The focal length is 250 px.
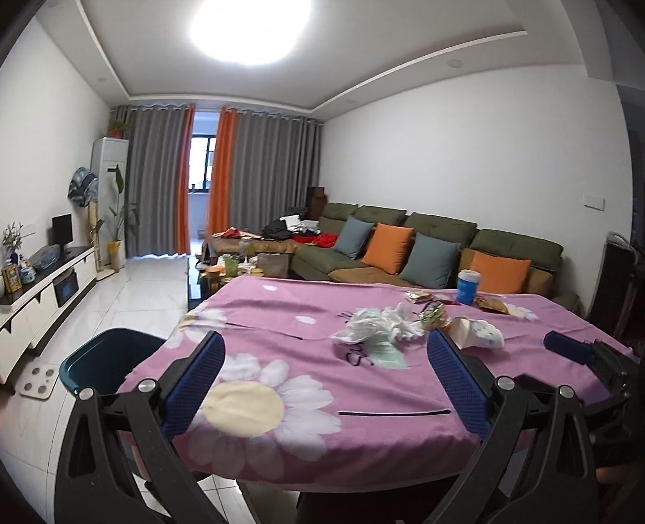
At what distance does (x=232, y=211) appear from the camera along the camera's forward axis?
373.5cm

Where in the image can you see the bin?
(107,360)

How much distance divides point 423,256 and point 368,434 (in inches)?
71.61

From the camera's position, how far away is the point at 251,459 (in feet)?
0.507

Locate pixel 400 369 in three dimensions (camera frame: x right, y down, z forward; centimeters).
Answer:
(10.3, 14.3, 30.1)

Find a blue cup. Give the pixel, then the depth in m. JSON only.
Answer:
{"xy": [467, 286], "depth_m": 0.538}

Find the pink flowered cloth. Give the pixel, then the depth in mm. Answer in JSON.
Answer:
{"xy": [307, 409], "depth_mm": 214}

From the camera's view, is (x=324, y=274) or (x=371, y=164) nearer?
(x=324, y=274)

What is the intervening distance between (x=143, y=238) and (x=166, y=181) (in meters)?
0.937

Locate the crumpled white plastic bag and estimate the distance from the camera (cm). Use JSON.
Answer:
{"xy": [379, 327], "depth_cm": 38.1}

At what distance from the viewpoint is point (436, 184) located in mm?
2154

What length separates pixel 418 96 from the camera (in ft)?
7.201

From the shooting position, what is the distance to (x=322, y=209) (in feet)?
13.003

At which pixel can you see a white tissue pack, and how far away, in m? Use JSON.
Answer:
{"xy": [481, 333], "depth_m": 0.326}

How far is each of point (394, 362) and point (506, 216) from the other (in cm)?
186.7

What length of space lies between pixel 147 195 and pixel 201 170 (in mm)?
962

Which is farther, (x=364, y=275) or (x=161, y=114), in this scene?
(x=161, y=114)

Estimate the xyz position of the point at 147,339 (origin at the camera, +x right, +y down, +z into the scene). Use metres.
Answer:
(-0.319, 0.141, 0.361)

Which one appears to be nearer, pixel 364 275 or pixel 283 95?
pixel 364 275

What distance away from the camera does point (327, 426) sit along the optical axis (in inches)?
7.55

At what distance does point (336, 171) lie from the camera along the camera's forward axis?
146.95 inches

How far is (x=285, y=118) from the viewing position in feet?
12.279
